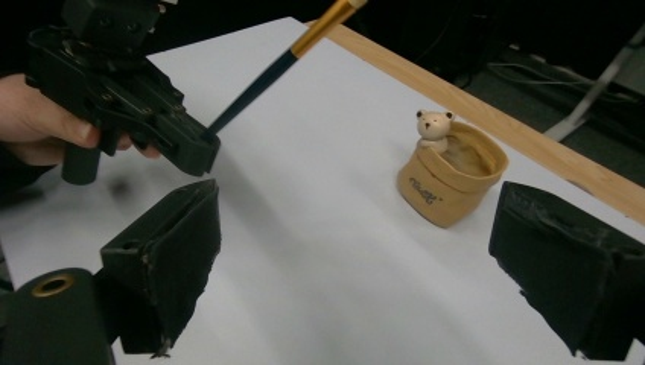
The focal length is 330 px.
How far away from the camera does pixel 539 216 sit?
0.243 feet

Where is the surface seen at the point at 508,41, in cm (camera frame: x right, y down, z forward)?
(109.6, -82.3, 192.4)

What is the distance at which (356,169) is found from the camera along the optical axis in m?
0.374

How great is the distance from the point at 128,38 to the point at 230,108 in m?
0.104

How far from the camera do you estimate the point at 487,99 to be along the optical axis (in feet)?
5.215

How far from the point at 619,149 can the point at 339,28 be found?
1455mm

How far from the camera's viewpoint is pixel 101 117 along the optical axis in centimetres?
19.3

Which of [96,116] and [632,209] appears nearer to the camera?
[96,116]

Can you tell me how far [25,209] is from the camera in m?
0.309

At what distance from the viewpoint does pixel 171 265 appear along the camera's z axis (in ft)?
0.218

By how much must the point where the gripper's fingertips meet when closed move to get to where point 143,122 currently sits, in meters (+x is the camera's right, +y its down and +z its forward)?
(-0.115, -0.042, 0.085)

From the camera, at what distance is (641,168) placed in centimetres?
133.6

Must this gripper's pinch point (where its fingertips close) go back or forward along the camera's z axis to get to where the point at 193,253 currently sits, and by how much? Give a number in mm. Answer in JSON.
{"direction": "back", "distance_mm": 37}

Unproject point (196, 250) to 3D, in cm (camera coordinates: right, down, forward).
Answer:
(-2.9, 1.6, 7.7)

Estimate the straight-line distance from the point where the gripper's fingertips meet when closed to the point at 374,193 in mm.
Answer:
244

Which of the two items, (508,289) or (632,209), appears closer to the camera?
(508,289)

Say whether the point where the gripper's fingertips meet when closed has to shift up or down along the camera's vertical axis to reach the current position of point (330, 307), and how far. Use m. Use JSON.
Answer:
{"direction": "down", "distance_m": 0.096}

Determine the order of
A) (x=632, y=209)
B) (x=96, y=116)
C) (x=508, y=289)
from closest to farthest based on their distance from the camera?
(x=96, y=116) → (x=508, y=289) → (x=632, y=209)

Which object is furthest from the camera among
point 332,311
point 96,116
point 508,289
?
point 508,289

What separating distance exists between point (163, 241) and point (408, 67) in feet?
1.913

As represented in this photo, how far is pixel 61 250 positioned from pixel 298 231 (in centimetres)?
20.6

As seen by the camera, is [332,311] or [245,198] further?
[245,198]

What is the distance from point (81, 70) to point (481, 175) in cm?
32.9

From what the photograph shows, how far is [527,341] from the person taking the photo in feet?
0.856

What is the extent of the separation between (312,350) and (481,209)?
226 millimetres

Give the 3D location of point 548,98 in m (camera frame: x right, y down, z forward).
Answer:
(1.129, -0.419, 1.636)

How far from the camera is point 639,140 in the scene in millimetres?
1453
